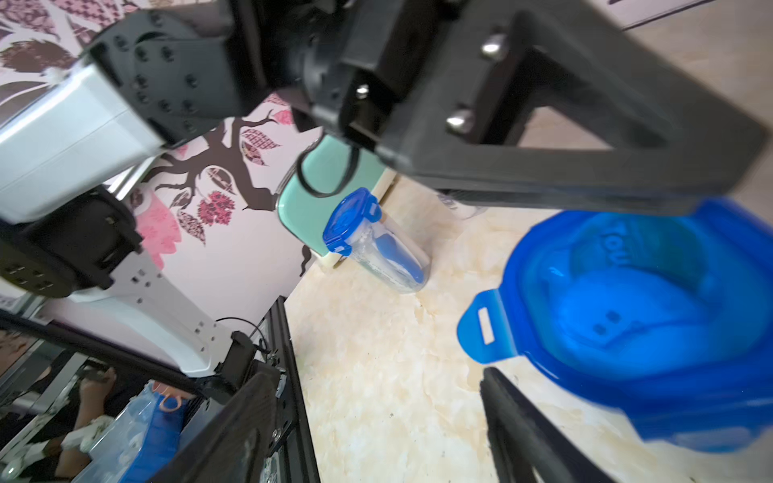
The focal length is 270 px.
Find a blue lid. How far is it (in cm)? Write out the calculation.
Pixel: (358, 207)
Endpoints: (328, 248), (372, 195)
Span in pixels = √((372 − 328)² + (248 − 195)²) = 69 px
Actual span ≈ 8.3 cm
Depth = focal length × actual span ÷ span in pixels = 270 × 8.3 ÷ 69 = 32.5 cm
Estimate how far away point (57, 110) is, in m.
0.17
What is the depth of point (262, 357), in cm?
59.5
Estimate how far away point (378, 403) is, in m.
0.34
